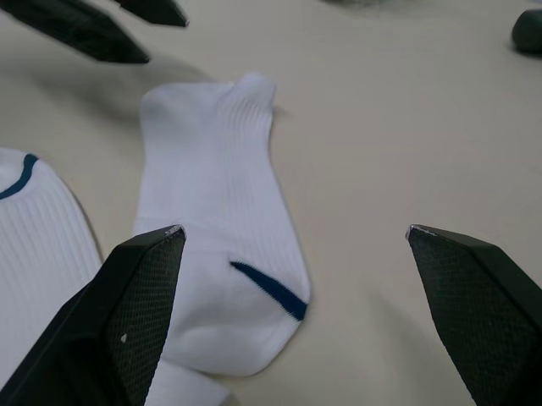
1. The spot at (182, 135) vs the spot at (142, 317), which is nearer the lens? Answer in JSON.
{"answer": "spot at (142, 317)"}
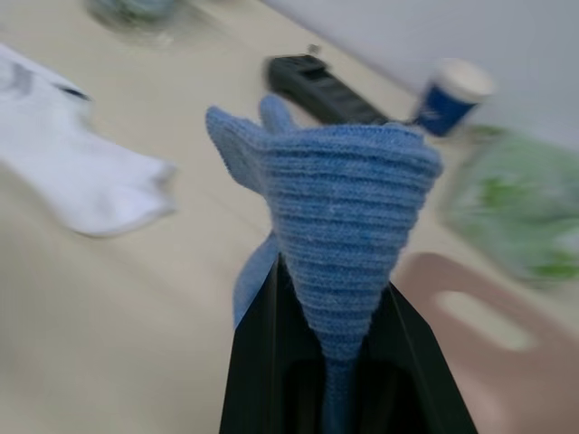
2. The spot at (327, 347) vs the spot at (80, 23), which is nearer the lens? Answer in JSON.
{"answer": "spot at (327, 347)"}
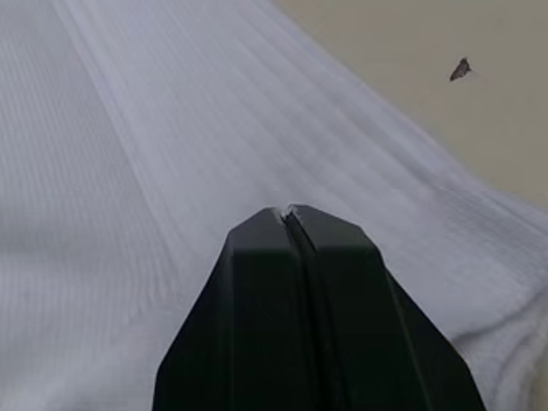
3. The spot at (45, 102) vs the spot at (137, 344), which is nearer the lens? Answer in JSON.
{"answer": "spot at (137, 344)"}
